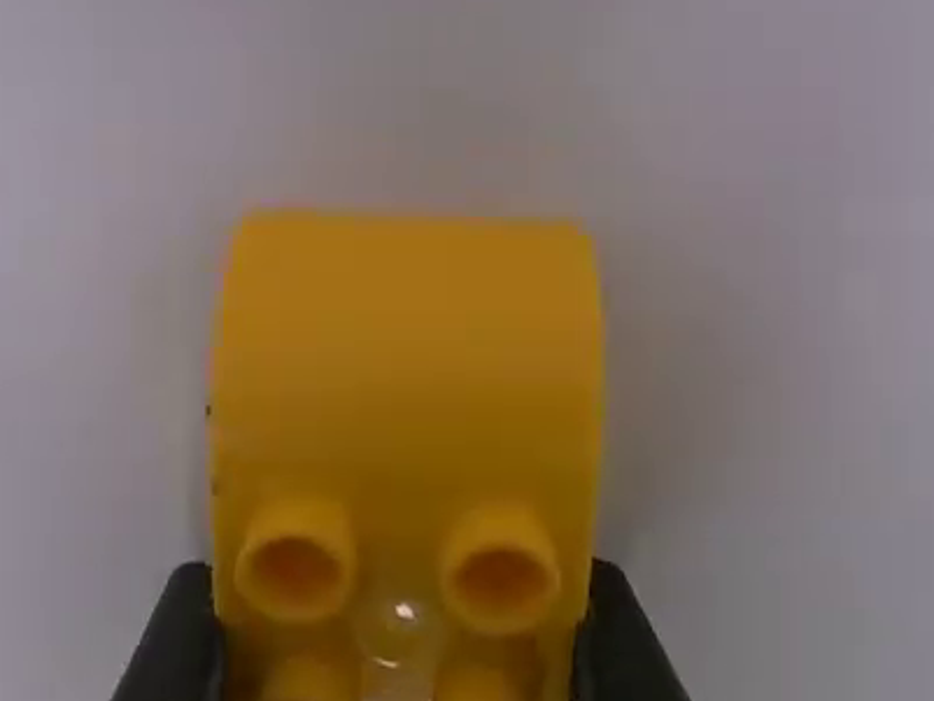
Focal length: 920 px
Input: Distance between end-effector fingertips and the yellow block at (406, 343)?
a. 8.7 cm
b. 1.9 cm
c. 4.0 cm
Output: c.
